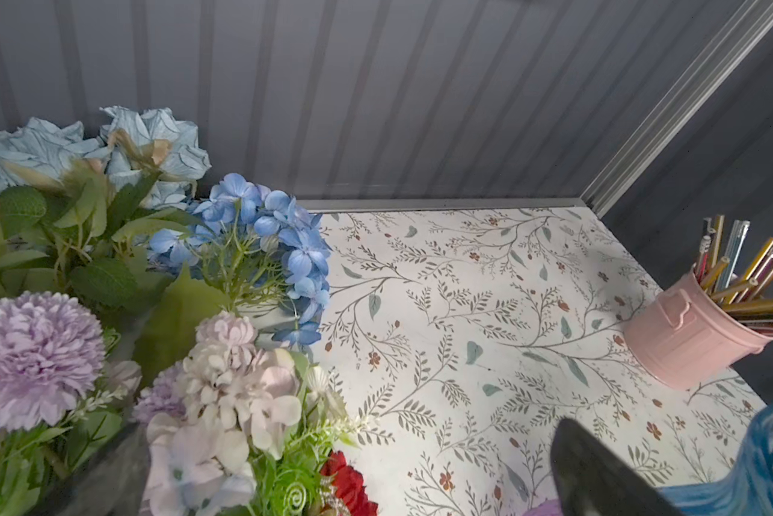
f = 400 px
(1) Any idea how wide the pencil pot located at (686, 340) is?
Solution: approx. 10.9 cm
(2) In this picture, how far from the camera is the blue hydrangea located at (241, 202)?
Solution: approx. 37.4 cm
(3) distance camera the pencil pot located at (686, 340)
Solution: approx. 45.3 cm
